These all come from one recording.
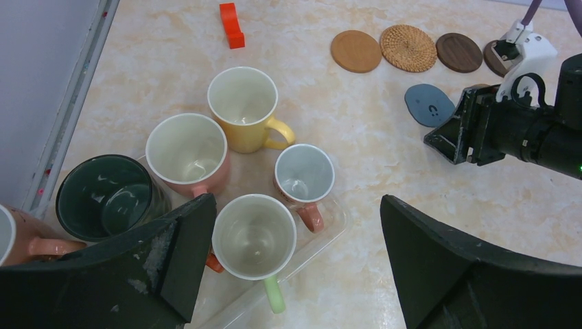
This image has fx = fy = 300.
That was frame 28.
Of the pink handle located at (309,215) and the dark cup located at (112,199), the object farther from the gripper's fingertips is the dark cup.
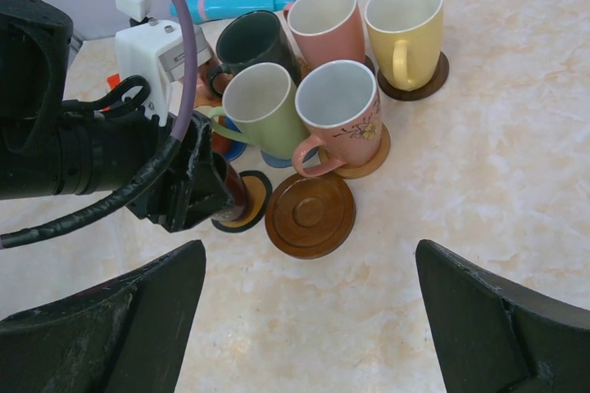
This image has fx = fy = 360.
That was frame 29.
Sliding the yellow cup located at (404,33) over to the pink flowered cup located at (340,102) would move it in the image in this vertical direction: down.
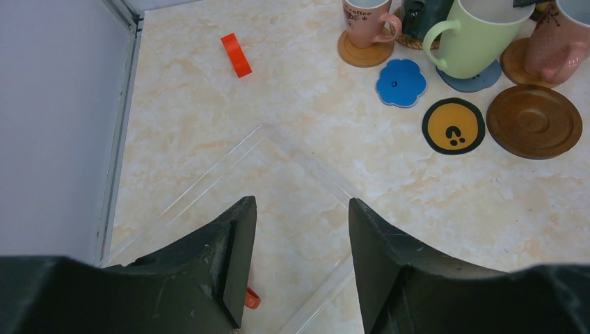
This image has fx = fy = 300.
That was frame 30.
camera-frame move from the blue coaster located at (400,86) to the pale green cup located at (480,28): 2 inches to the right, 1 inch up and 5 inches back
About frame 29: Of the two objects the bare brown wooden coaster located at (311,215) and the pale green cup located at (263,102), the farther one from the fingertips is the pale green cup.
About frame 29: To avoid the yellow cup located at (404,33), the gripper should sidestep left.
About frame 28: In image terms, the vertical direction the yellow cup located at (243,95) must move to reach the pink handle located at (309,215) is down.
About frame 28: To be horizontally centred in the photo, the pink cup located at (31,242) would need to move right.
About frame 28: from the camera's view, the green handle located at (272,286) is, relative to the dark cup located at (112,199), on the right.
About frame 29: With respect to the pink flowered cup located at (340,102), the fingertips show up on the left side of the frame.
